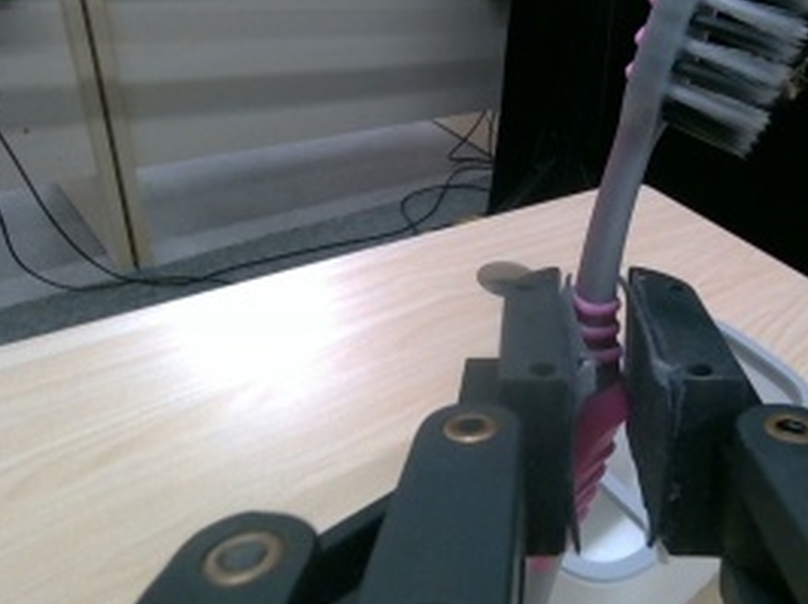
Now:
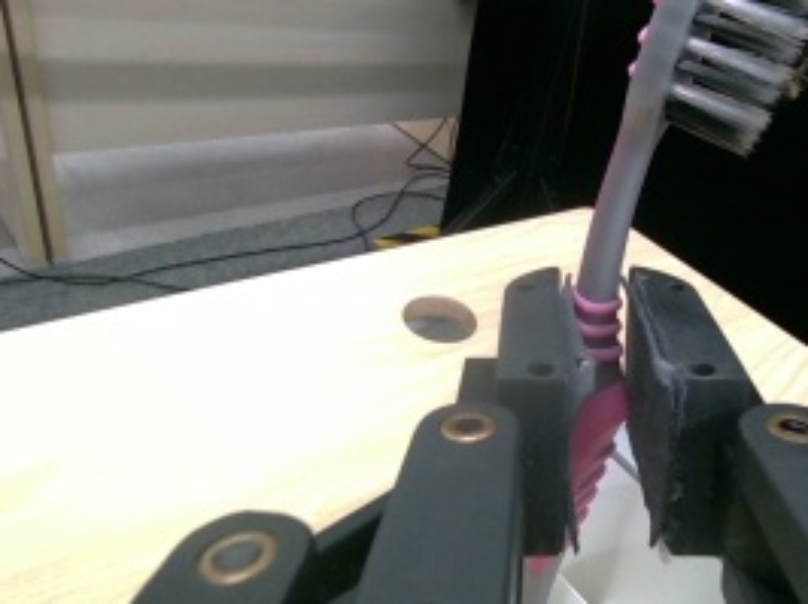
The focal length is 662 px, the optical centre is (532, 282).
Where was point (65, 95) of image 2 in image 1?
[143, 114]
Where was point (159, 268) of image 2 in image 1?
[231, 268]
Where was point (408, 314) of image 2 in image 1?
[480, 278]
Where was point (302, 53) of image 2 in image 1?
[348, 59]
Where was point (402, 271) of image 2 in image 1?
[470, 243]
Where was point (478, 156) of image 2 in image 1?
[518, 145]
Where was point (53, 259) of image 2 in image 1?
[139, 264]
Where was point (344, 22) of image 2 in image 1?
[386, 27]
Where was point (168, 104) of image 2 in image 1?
[232, 116]
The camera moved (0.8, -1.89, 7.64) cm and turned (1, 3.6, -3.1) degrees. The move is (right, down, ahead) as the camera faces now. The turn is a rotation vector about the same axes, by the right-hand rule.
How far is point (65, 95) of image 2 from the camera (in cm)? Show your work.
Match in image 1: (143, 114)
Lens distortion: small
With the camera's turn undone = (143, 114) rotated by (-1, -3.6, 3.1) degrees = (97, 97)
Shift in x = 97 - 65 = 32 px
Pixels from centre = 97 - 532 = -435 px
Depth = (focal length * move right - pixels from centre * move ahead) / shift = (662 * 0.8 - (-435) * 7.64) / 32 = (529.6 - (-3323.4)) / 32 = 3853 / 32 = 120.4 cm
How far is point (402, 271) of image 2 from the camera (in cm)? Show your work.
Match in image 1: (470, 243)
Lens distortion: small
With the camera's turn undone = (470, 243) rotated by (-1, -3.6, 3.1) degrees = (430, 250)
Shift in x = 430 - 402 = 28 px
Pixels from centre = 430 - 532 = -102 px
Depth = (focal length * move right - pixels from centre * move ahead) / shift = (662 * 0.8 - (-102) * 7.64) / 28 = (529.6 - (-779.28)) / 28 = 1308.88 / 28 = 46.7 cm
